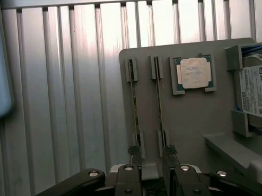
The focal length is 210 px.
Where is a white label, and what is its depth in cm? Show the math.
Position in the image: (258, 92)
Endpoints: (255, 66), (260, 117)
Size in the image = √((260 - 255)² + (117 - 66)²) = 51 px
Physical size ≈ 6.2 cm
Distance = focal length · physical size / size in the image = 210 · 6.2 / 51 = 25.5 cm
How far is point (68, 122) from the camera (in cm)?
31.7
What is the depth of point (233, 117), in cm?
31.3
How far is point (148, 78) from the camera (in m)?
0.313
